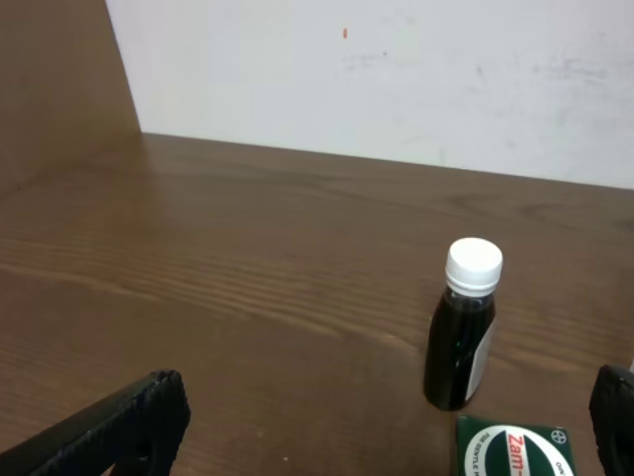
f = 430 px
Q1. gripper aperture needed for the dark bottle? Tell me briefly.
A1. The width across the dark bottle works out to 34 millimetres.

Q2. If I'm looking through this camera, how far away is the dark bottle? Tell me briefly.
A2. The dark bottle has a depth from the camera of 243 millimetres.

